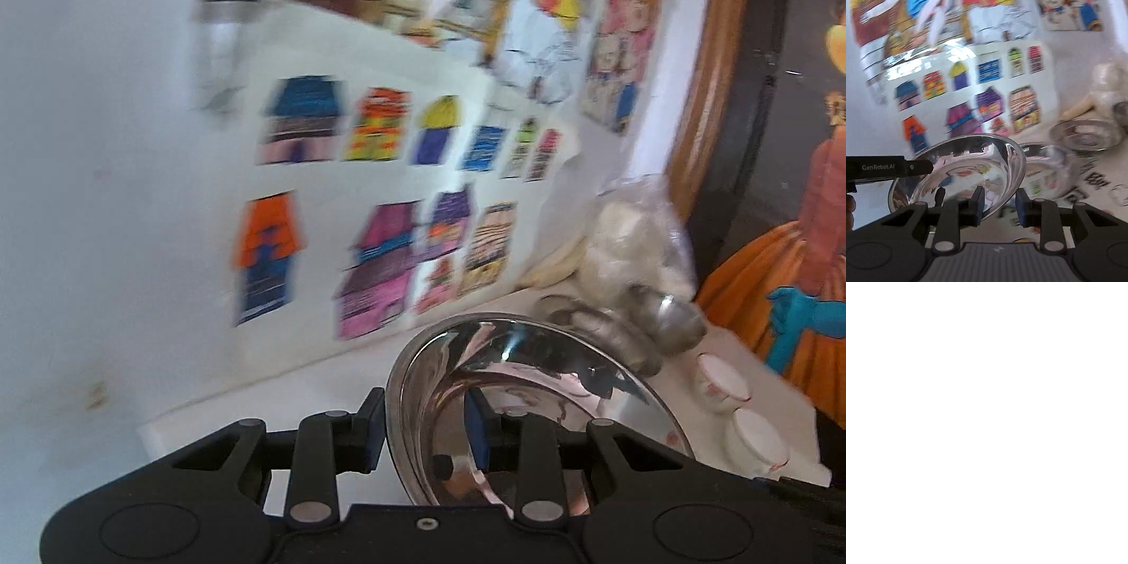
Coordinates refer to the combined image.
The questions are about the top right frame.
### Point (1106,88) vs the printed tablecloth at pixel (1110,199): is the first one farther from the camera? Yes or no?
yes

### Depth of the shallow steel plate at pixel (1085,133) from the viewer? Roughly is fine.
about 37 centimetres

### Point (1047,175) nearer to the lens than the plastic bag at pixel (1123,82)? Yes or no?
yes

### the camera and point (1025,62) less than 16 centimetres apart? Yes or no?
no

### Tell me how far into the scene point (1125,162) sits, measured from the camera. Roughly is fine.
about 25 centimetres

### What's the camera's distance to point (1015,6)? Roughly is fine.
about 33 centimetres

